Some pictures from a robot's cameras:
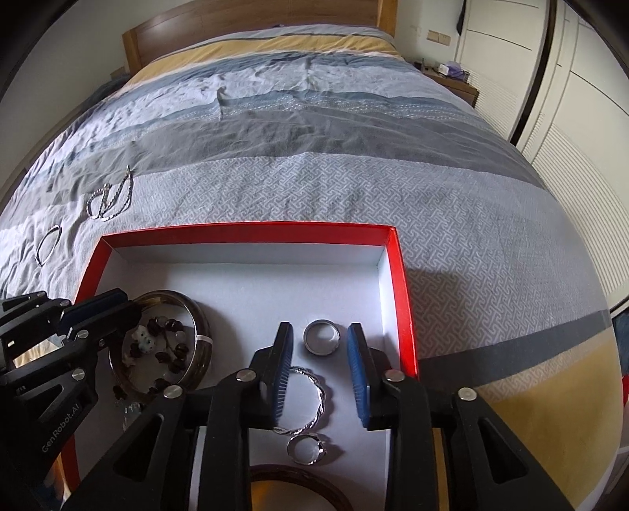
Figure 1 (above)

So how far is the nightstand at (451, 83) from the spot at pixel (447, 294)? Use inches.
59.6 in

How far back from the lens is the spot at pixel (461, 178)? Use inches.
8.0 in

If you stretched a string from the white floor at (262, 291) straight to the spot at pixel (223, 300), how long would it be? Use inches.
1.0 in

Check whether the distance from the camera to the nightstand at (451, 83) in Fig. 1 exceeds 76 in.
nope

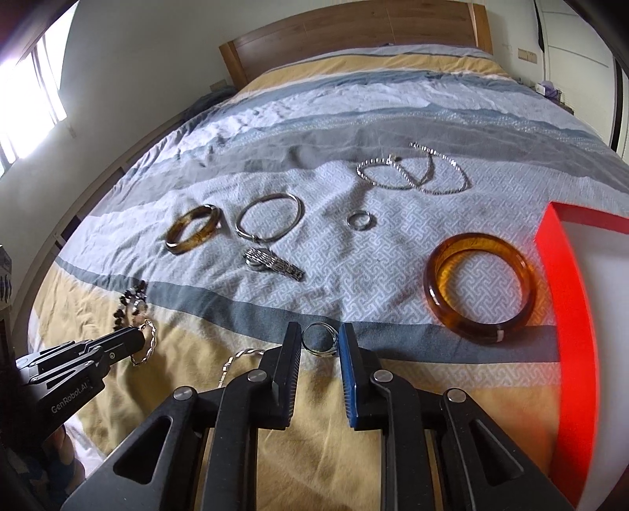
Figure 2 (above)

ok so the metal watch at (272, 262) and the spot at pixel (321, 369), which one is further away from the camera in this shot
the metal watch at (272, 262)

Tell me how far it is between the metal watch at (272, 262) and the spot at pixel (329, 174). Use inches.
4.8 in

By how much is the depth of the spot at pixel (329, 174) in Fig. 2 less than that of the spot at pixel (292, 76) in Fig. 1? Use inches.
7.0 in

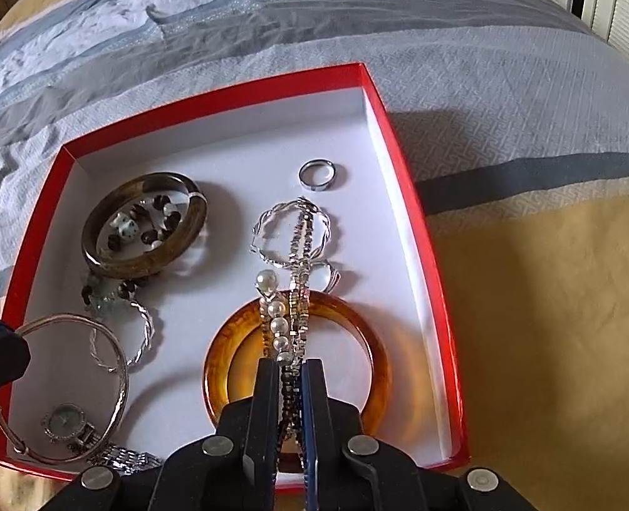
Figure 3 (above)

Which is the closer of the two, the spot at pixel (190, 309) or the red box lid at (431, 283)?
the red box lid at (431, 283)

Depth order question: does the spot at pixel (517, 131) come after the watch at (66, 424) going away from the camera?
yep

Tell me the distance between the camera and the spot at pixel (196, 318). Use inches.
6.9 in

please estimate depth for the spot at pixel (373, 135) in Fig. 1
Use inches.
9.4 in

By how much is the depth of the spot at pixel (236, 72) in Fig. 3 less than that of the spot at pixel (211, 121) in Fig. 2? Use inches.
22.9 in

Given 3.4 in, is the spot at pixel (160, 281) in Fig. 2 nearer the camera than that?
nope

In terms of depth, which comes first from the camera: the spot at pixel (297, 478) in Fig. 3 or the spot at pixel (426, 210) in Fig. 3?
the spot at pixel (297, 478) in Fig. 3

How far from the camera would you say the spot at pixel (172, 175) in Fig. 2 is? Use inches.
17.9 in

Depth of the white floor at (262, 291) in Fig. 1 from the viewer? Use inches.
5.6 in

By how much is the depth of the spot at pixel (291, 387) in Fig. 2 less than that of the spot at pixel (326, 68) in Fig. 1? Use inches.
16.4 in

